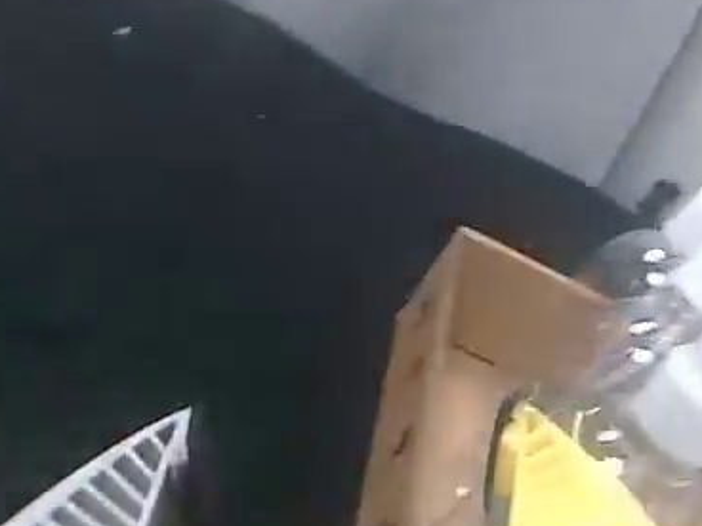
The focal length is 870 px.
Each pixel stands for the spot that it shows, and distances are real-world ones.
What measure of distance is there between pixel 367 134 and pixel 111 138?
0.446 feet

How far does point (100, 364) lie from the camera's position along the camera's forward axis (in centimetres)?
27.6

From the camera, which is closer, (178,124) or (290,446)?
(290,446)

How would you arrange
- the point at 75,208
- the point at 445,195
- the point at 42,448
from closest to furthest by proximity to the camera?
1. the point at 42,448
2. the point at 75,208
3. the point at 445,195

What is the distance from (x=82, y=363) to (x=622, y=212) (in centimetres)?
32.1

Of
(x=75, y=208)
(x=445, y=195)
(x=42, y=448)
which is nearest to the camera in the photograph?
(x=42, y=448)

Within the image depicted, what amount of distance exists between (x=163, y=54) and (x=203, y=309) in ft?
0.52

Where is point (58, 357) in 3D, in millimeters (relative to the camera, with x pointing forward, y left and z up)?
(271, 93, -30)

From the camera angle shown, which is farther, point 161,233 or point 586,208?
point 586,208

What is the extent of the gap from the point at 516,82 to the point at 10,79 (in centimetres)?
33.2

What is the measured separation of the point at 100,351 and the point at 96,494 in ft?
0.61

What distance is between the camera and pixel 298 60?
459mm

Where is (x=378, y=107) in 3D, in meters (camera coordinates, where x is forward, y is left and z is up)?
(0.460, -0.014, 0.082)

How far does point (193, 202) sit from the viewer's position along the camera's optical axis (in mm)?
348

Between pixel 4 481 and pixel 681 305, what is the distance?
19.3 centimetres

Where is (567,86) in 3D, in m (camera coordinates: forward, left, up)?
(0.570, -0.139, 0.113)

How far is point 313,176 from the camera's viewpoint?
394mm

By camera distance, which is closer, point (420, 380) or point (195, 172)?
point (420, 380)

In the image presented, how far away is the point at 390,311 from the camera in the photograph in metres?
0.35

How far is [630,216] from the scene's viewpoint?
1.597 ft

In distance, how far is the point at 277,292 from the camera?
33.2 cm

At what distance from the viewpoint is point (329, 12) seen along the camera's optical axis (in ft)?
1.79

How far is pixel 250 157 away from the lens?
15.16 inches
